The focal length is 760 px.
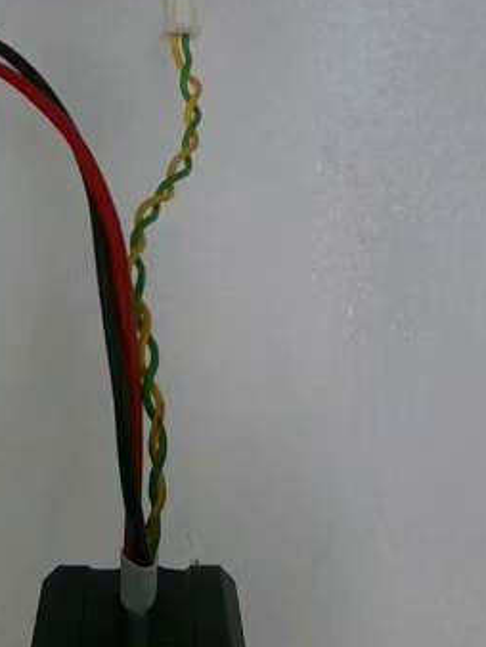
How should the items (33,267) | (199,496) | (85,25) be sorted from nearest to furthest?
(85,25) → (33,267) → (199,496)

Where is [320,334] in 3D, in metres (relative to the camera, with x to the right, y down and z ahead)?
(0.016, 0.002, 0.161)

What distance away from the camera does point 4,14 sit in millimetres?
128

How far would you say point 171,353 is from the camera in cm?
16.3

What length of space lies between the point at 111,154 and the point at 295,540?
3.97 inches

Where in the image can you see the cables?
(108,261)

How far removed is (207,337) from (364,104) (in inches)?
2.25

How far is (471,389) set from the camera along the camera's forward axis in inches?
6.62

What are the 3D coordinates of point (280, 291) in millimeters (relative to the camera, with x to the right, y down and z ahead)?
(7, -7, 156)

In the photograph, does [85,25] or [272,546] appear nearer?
[85,25]

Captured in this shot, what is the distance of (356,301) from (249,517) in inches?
2.34

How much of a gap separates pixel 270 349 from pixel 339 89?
5.6 centimetres

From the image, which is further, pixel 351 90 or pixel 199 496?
pixel 199 496

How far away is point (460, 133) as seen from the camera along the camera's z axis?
142mm

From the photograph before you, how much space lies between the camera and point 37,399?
168 mm

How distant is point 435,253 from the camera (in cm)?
15.3

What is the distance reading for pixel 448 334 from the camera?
0.16 metres

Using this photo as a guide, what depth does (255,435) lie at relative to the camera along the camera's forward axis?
17.3 cm
